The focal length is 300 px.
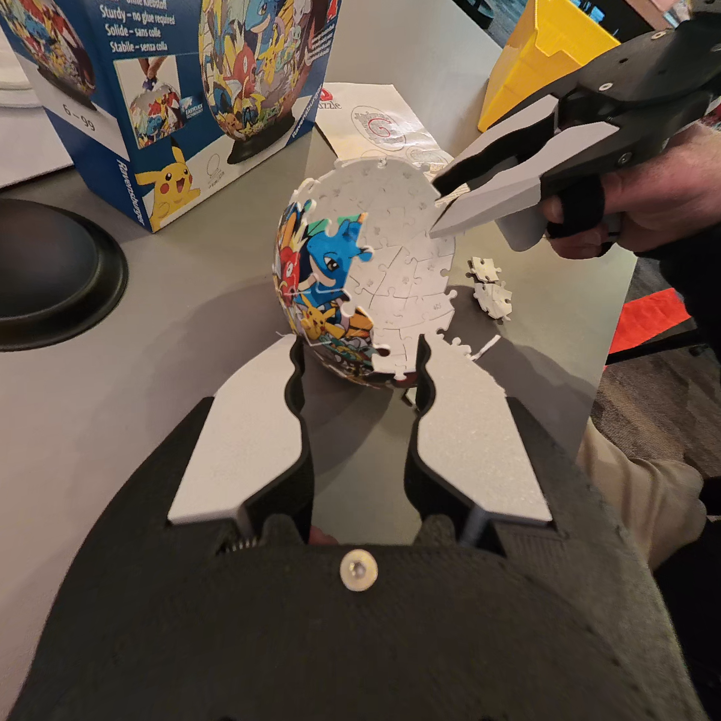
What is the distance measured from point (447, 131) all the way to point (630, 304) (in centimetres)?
131.6

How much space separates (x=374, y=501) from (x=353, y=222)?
0.154 meters

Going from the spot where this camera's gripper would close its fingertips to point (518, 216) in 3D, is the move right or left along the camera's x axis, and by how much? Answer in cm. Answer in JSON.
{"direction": "right", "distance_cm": 10.0}

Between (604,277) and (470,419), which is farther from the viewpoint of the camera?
(604,277)

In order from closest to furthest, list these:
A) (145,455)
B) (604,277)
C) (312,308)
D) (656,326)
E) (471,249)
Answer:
1. (312,308)
2. (145,455)
3. (471,249)
4. (604,277)
5. (656,326)

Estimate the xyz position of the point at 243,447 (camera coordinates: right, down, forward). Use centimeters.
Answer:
(-2.9, 2.2, 7.5)

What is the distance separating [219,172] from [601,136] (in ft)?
0.757

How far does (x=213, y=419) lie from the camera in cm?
8.3

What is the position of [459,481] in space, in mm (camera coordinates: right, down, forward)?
(22, 27, 67)

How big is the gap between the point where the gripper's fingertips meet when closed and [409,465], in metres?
0.077

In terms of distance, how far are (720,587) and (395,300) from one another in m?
0.288

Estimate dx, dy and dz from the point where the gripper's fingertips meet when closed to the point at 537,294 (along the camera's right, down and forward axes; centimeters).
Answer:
(18.7, -5.9, 17.7)

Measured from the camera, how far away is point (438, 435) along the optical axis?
78 millimetres

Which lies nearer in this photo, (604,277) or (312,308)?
(312,308)

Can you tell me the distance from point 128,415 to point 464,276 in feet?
0.912

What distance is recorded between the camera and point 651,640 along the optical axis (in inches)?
1.76

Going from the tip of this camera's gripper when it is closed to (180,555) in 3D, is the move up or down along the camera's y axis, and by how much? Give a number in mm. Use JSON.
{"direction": "down", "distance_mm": 45}

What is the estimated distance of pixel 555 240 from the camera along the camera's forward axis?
0.234m

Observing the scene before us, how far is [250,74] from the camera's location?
18.3cm

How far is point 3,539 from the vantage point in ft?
0.407

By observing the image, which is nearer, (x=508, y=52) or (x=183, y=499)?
(x=183, y=499)

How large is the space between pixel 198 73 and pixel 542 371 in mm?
320

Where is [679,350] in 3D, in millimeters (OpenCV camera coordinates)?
(1972, -59, 1868)

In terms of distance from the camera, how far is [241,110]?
0.639ft

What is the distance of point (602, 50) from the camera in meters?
0.442

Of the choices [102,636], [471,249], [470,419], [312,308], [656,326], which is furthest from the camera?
[656,326]

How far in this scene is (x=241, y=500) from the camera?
0.063 m
